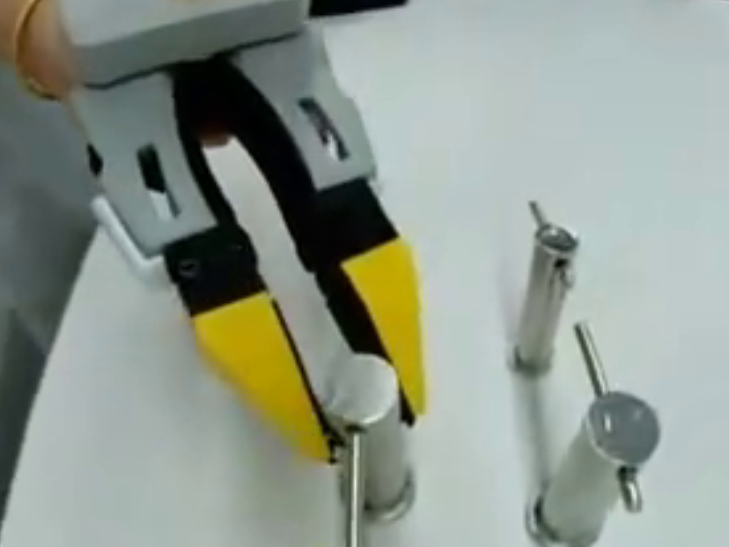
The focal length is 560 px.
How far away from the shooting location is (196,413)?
200 mm

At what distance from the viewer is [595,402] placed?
0.393 feet

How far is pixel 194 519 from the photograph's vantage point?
170 millimetres

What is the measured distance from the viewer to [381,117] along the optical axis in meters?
0.33

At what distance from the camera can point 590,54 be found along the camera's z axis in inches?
15.03

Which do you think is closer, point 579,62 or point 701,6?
point 579,62

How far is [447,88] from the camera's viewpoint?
1.154ft

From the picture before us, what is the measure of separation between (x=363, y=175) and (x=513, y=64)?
26.5cm

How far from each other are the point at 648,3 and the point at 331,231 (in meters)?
0.51

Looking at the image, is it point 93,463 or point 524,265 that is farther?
point 524,265

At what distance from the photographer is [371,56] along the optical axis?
0.40 m

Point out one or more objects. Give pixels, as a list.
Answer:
- cotter pin (349,508)

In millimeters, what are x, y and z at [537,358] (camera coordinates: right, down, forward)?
(62, 29, 192)

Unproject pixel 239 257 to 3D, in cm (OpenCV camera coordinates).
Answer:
(-3.2, -0.4, 14.1)

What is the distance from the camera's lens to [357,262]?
14.9cm

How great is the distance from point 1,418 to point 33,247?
0.10 meters

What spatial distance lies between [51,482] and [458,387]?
0.16 metres

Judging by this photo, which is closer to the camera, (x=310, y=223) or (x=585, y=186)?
(x=310, y=223)
